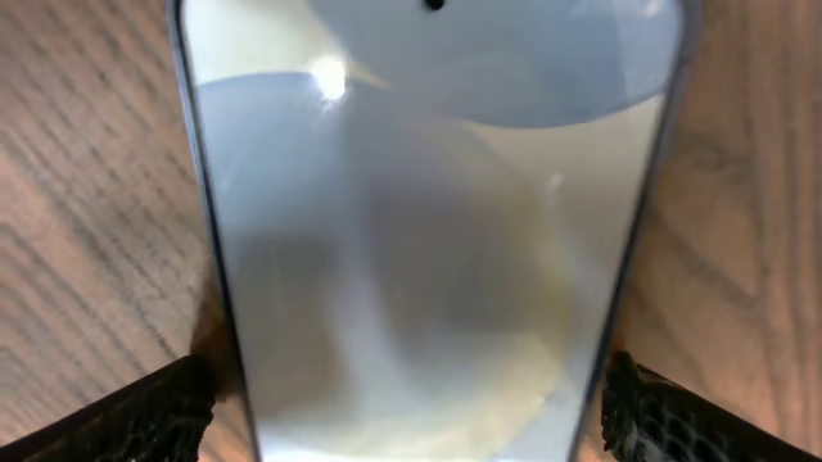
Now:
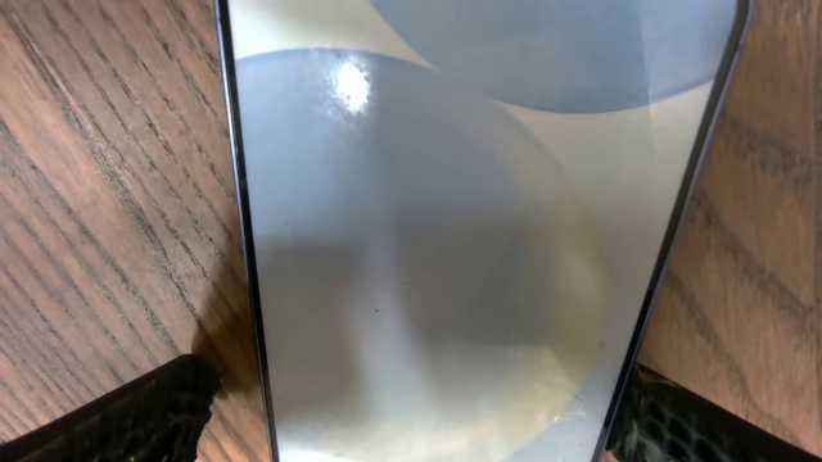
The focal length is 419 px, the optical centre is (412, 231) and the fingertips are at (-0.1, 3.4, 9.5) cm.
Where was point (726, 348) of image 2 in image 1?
[680, 342]
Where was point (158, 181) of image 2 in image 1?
[108, 208]
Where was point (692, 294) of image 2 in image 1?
[642, 293]
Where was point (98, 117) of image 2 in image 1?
[40, 148]
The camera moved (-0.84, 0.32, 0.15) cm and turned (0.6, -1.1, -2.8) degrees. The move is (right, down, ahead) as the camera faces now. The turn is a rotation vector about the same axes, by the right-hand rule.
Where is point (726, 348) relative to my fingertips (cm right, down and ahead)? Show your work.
Same point in image 1: (680, 342)
Lens distortion: small
Without the rotation = (680, 342) rotated by (-0.6, 1.1, 2.8) degrees = (686, 362)
Shift in x = 686 - 726 = -40 px
Pixels from centre = 686 - 412 = 274 px
Depth = (focal length * move right - pixels from centre * move ahead) / shift = (419 * (-0.84) - 274 * 0.15) / (-40) = (-351.96 - 41.1) / (-40) = -393.06 / (-40) = 9.8 cm
Right of the camera ≈ 7.5 cm
Down from the camera ≈ 2.8 cm
Offset = (right, down, depth) - fingertips = (7.5, 2.8, 9.8) - (-0.1, 3.4, 9.5) = (7.6, -0.6, 0.3) cm
Would the fingertips close on that exact spot? no
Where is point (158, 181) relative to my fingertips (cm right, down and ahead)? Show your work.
Same point in image 1: (108, 208)
Lens distortion: small
Without the rotation = (108, 208) rotated by (-0.6, 1.1, 2.8) degrees = (122, 198)
Shift in x = 122 - 158 = -36 px
Pixels from centre = 122 - 412 = -290 px
Depth = (focal length * move right - pixels from centre * move ahead) / shift = (419 * (-0.84) - (-290) * 0.15) / (-36) = (-351.96 - (-43.5)) / (-36) = -308.46 / (-36) = 8.6 cm
Right of the camera = (x - centre x) * depth / focal length = (158 - 412) * 8.6 / 419 = -5.2 cm
Down from the camera = (y - centre y) * depth / focal length = (181 - 231) * 8.6 / 419 = -1.0 cm
Offset = (right, down, depth) - fingertips = (-5.2, -1.0, 8.6) - (-0.1, 3.4, 9.5) = (-5.1, -4.4, -0.9) cm
Would the fingertips close on that exact spot? no
